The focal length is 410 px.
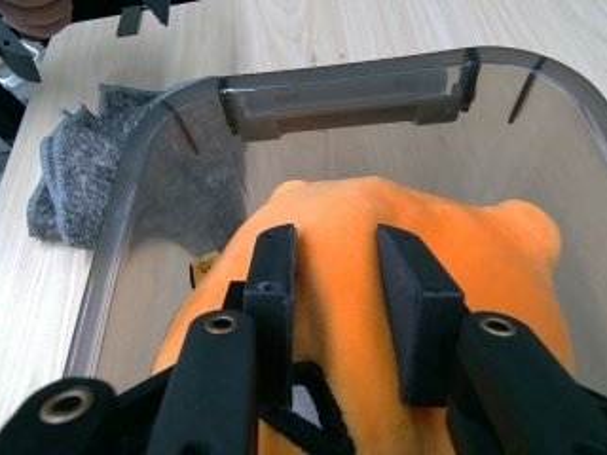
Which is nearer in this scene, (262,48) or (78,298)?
(78,298)

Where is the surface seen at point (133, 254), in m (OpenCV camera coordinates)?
(-0.059, 0.009, 0.141)

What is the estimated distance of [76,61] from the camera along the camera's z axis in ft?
1.274

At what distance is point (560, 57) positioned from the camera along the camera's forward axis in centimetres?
32.2

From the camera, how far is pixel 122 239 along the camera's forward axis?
13.8cm

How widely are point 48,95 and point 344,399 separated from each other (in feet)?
1.339

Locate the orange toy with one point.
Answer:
(450, 228)

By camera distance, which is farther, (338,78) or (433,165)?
(433,165)

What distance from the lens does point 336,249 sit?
0.097m

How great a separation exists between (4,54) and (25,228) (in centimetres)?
14.0

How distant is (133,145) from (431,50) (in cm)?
27.9

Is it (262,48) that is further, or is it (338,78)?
(262,48)

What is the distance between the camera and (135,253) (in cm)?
14.3

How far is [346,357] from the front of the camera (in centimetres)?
8.2

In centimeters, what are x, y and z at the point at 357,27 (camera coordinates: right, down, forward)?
(4.8, -17.8, 36.7)

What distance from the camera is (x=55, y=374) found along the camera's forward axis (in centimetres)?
24.2

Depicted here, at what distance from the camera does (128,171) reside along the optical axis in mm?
149

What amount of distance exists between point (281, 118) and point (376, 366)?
0.119 meters
